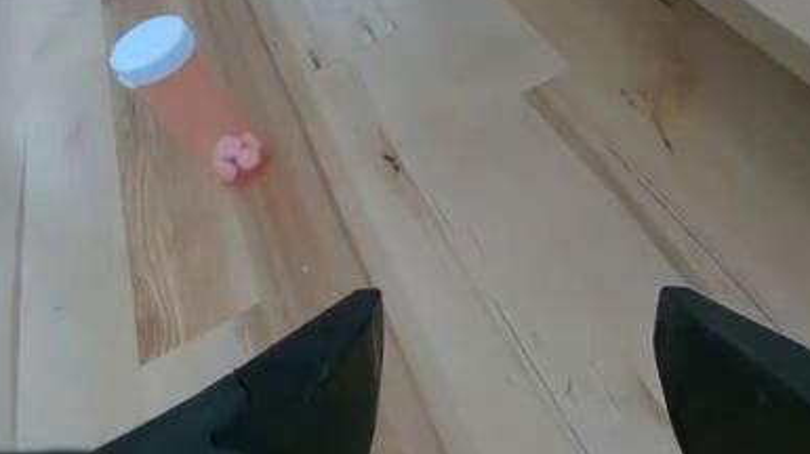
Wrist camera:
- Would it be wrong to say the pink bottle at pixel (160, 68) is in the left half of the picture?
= no
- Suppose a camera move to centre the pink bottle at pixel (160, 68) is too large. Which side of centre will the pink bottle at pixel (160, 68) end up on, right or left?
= right
